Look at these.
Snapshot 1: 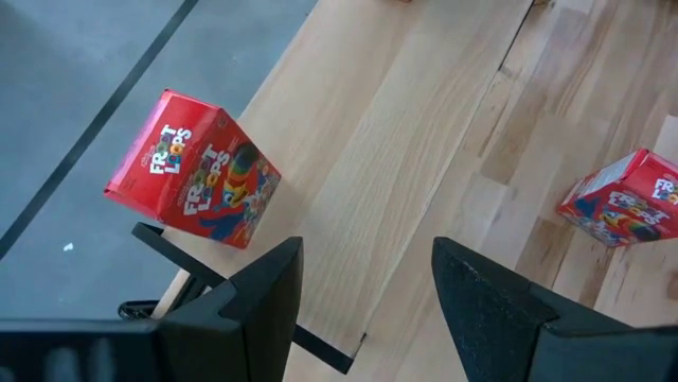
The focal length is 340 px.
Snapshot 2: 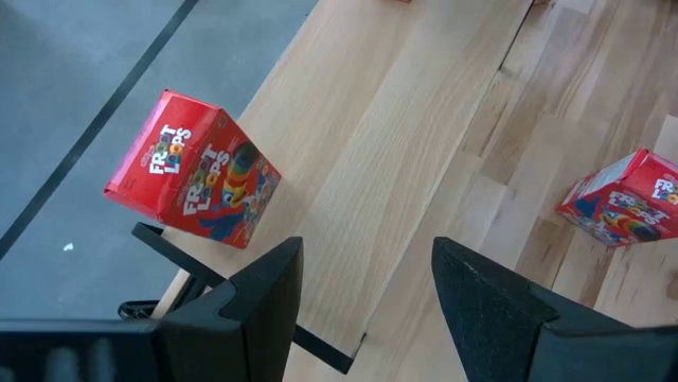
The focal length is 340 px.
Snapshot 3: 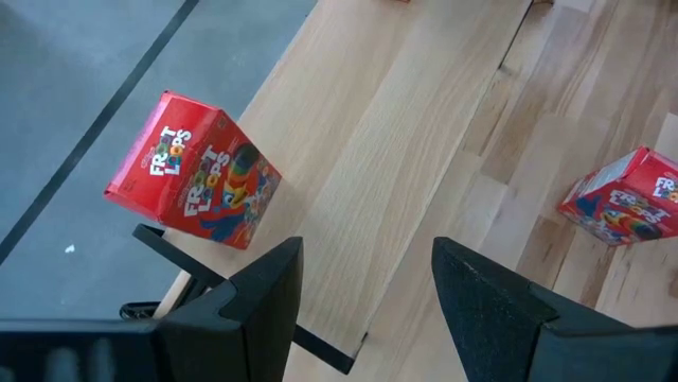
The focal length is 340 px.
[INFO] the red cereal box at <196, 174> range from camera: 20 centimeters
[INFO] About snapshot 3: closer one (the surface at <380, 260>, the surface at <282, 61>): The surface at <380, 260>
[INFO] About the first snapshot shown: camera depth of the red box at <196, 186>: 20 centimeters
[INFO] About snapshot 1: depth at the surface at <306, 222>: 29 centimeters
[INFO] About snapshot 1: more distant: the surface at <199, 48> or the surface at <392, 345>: The surface at <199, 48>
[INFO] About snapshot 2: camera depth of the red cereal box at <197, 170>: 20 centimeters
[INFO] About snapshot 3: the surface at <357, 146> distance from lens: 31 centimeters
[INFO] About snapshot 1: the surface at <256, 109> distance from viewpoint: 33 centimeters
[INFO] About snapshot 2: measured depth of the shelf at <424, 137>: 30 centimeters
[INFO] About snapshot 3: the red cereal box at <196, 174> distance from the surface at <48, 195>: 183 centimeters
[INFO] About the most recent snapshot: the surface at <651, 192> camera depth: 29 centimeters
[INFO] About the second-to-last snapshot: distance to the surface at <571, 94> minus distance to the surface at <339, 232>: 16 centimeters
